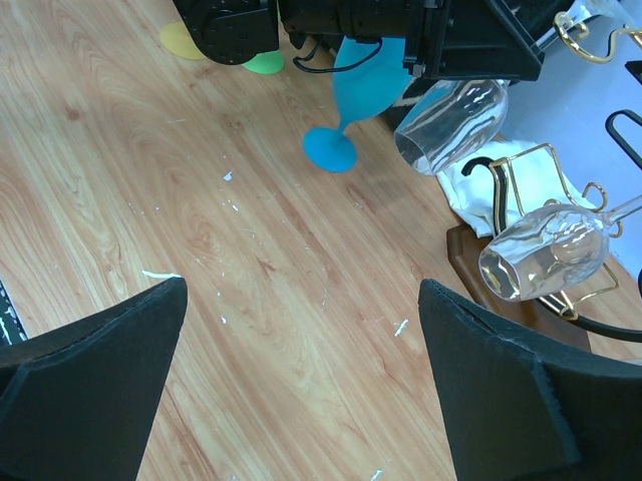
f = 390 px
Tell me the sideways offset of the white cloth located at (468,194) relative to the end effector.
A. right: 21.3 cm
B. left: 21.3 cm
A

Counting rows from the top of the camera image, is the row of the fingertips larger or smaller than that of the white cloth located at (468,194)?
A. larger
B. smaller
A

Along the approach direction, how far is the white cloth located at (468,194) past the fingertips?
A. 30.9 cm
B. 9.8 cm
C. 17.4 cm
A

